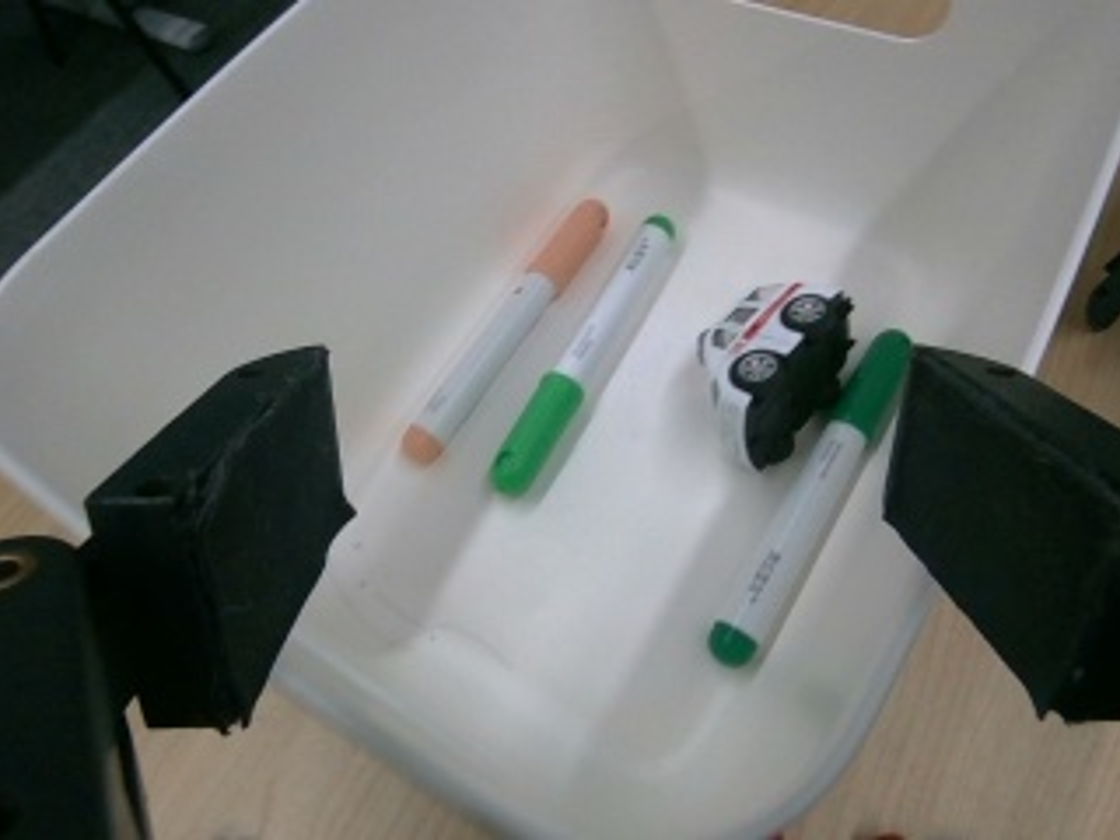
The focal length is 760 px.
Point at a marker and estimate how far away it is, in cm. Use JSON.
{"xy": [775, 575], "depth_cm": 23.8}
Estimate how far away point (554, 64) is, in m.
0.29
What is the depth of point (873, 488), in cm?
25.5
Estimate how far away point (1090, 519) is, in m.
0.07
